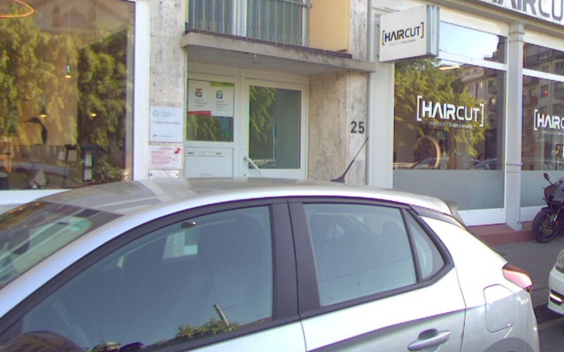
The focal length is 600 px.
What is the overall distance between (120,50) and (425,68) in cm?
999

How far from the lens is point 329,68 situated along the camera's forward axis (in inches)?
313

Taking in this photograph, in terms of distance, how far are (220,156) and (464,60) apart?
4.29 m

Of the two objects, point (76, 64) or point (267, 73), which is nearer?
point (267, 73)

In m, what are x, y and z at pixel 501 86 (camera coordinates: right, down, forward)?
(3.74, -1.48, 9.79)

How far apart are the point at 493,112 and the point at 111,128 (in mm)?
6056

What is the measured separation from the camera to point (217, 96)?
7.65m

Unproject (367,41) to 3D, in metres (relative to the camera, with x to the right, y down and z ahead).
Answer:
(1.12, -1.71, 7.75)

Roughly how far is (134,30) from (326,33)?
271 centimetres

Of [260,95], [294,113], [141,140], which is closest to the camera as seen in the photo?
[141,140]

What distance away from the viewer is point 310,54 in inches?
278

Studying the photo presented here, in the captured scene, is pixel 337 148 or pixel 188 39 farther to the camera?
pixel 337 148

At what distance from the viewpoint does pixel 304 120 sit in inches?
330

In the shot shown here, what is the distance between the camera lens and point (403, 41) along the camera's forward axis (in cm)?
749

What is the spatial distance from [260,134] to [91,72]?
101 inches

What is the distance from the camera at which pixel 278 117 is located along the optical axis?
29.7ft

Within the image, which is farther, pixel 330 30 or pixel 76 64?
pixel 76 64

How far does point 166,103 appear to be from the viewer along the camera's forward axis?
6420mm

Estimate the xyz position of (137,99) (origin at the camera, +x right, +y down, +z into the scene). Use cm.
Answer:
(-142, -74, 631)

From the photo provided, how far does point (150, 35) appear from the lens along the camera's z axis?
20.7 feet

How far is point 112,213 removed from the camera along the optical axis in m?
2.02

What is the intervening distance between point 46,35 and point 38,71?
0.74 m

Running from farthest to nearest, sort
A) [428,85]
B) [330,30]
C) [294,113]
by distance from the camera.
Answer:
[428,85]
[294,113]
[330,30]
